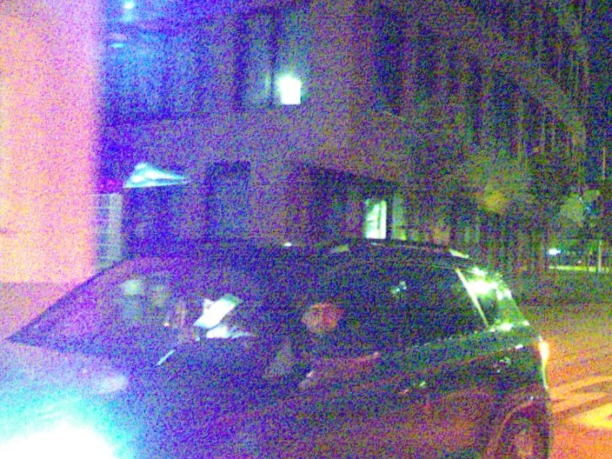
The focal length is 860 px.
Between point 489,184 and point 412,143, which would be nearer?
point 412,143

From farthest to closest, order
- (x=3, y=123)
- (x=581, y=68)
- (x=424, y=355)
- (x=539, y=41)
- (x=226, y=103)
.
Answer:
(x=581, y=68), (x=539, y=41), (x=226, y=103), (x=3, y=123), (x=424, y=355)

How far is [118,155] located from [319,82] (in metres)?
7.31

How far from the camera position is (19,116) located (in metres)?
8.80

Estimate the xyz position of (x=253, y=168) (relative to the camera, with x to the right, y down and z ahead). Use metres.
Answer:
(-1.54, -1.65, 24.67)

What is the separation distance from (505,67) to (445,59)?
5.69 m

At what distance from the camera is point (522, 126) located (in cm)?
3623

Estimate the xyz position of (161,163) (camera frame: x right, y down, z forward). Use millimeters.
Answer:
(-4458, -1975, 26503)

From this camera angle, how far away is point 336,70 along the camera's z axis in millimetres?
23516

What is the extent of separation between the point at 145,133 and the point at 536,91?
60.9 feet

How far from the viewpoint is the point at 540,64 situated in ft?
126

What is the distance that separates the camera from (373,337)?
426 centimetres

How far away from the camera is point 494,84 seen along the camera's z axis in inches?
1289

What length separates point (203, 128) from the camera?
25.6 metres

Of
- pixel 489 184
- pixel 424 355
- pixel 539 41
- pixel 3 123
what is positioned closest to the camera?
pixel 424 355

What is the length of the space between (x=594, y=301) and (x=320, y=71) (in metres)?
9.69

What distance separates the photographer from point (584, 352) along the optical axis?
13.8 m

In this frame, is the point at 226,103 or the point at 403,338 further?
the point at 226,103

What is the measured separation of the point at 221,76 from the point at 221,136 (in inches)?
65.7

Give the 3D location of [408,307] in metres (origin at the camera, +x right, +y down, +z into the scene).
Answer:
(0.46, 0.36, 4.41)

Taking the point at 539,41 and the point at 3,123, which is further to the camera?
the point at 539,41

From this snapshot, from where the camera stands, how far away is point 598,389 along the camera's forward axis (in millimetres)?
10828

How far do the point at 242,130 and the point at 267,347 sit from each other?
66.9 feet
